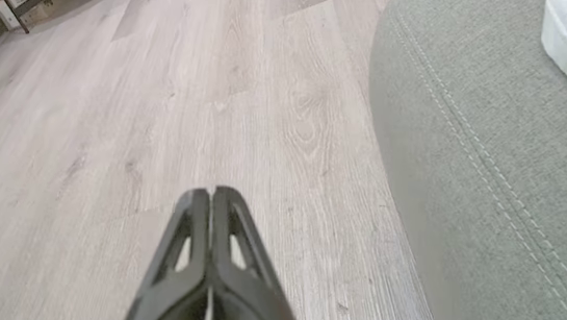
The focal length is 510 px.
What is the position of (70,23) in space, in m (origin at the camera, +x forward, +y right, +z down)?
(1.997, -0.867, -0.554)

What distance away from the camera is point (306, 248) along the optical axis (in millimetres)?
756

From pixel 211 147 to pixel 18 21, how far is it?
1709 millimetres

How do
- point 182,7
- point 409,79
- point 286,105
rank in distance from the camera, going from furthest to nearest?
1. point 182,7
2. point 286,105
3. point 409,79

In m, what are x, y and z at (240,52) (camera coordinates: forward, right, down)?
(1.267, -0.104, -0.263)

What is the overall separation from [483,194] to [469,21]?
150 millimetres

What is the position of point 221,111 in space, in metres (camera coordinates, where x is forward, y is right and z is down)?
(1.101, -0.133, -0.103)

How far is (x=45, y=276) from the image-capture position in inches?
35.16

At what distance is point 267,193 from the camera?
2.832 feet

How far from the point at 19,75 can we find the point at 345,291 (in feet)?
5.12

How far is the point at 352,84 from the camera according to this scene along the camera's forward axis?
1011 millimetres

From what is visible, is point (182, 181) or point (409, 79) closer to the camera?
point (409, 79)

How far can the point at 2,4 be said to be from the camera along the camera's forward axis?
2.13 m

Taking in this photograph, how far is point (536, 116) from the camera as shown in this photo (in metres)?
0.31

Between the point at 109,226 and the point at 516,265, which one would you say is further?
the point at 109,226

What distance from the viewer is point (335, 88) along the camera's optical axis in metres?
1.02

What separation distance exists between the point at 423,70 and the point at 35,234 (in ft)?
2.88

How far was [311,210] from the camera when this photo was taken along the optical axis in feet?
2.64

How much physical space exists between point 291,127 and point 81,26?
1310 mm

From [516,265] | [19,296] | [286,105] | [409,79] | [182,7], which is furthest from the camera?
[182,7]

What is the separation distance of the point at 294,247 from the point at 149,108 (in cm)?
62.0

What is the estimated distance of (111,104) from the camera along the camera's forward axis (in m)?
1.31

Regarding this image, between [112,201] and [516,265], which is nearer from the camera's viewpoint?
[516,265]
